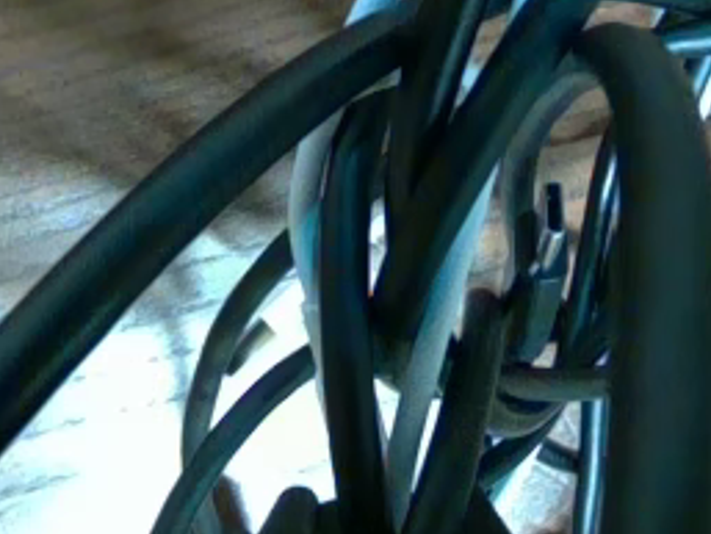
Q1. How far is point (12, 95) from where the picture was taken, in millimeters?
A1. 160 millimeters

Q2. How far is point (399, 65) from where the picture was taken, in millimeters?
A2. 87 millimeters

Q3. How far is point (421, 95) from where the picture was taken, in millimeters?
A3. 86 millimeters

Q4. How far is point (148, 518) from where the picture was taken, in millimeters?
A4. 190 millimeters

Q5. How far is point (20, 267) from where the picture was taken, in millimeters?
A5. 170 millimeters

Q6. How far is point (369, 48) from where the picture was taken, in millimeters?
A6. 85 millimeters

